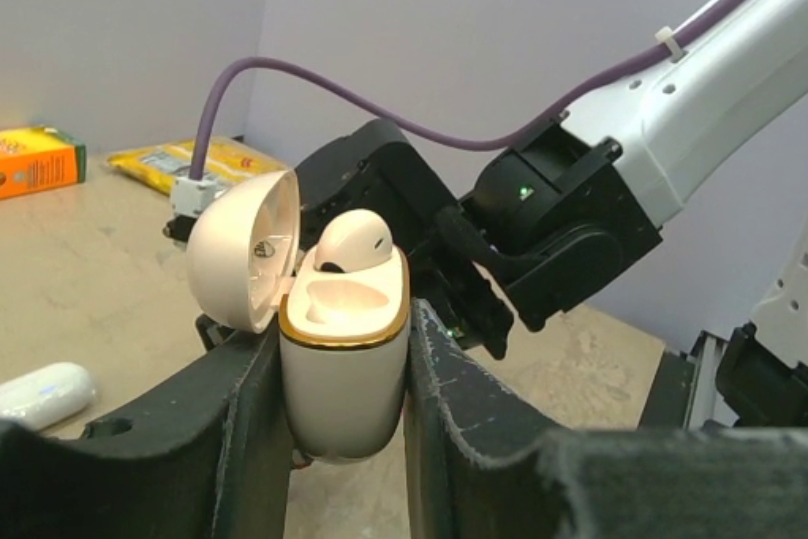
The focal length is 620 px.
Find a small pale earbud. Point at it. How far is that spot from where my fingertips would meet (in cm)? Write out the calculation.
Where the fingertips would meet: pixel (350, 317), depth ≈ 14.8 cm
Small pale earbud: pixel (354, 242), depth ≈ 12.4 cm
Forward = object depth − fingertip depth = 12.4 − 14.8 = -2.4 cm
Right of the fingertips ≈ 0.2 cm
Down from the fingertips ≈ -1.9 cm
Total distance = √(forward² + right² + down²) = √((-2.4)² + 0.2² + (-1.9)²) = 3.1 cm
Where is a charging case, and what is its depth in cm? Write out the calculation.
Location: (345, 321)
Edges: (235, 187), (399, 418)
Size in pixels = √((399 − 235)² + (418 − 187)²) = 283 px
True size ≈ 5.1 cm
Depth = focal length × true size / size in pixels = 620 × 5.1 / 283 = 11.2 cm
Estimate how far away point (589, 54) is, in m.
0.718
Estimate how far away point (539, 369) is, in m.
0.586
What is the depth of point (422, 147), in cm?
85.4
